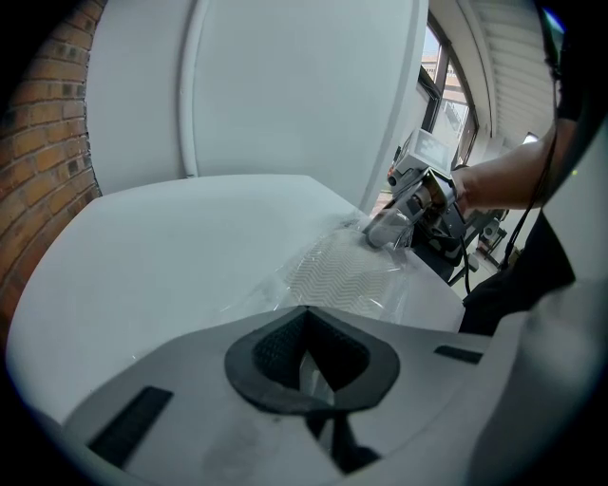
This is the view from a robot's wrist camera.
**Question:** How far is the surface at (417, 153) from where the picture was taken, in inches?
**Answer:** 5.7 in

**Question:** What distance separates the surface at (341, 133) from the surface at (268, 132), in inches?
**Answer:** 12.9 in

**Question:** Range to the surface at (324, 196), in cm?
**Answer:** 38.7 cm

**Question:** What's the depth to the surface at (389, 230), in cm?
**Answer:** 16.9 cm

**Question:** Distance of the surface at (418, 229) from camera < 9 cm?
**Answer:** nope

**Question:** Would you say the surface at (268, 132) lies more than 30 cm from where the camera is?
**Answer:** yep

